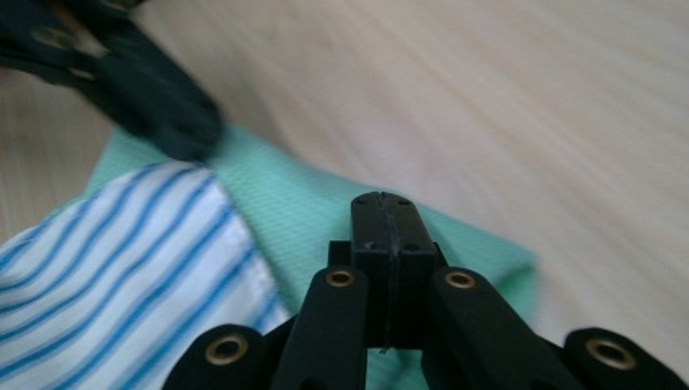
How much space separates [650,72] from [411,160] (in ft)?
0.383

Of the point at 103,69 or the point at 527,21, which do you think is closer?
the point at 103,69

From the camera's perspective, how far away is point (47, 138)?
0.181m

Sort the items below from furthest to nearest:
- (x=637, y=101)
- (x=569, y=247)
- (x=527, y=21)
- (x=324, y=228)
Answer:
(x=527, y=21), (x=637, y=101), (x=569, y=247), (x=324, y=228)

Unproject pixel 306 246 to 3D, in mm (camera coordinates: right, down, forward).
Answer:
(-10, 14, 99)

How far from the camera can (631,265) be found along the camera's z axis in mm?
119

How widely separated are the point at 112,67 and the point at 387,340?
0.355 feet

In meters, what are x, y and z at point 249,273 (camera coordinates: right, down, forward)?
(-0.026, 0.022, 0.099)

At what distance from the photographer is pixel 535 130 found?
149 mm

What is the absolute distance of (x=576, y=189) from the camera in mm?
135

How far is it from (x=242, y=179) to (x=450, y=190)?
80mm

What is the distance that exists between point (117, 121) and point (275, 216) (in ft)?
0.203

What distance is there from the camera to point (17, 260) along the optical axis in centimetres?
14.5

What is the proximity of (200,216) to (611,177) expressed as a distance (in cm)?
14.9

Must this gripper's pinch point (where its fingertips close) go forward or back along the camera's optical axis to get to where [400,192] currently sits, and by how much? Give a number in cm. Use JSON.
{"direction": "forward", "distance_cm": 3.0}

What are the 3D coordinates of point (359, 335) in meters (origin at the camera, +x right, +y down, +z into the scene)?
(0.003, 0.022, 0.056)

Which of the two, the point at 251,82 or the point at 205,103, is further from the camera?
the point at 251,82

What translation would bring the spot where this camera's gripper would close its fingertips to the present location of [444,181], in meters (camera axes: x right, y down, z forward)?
(0.032, -0.014, 0.030)

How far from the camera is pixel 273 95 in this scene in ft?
0.582

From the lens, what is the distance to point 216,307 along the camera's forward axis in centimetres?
10.1

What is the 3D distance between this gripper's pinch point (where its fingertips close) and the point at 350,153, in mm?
51

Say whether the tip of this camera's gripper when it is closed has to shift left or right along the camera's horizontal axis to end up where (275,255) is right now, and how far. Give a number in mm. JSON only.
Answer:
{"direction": "left", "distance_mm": 28}

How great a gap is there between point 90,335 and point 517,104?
19.5cm

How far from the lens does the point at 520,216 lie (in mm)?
132

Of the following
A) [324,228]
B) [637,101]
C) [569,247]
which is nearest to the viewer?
[324,228]

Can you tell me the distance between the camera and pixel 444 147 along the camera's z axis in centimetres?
15.1

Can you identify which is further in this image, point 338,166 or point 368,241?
point 338,166
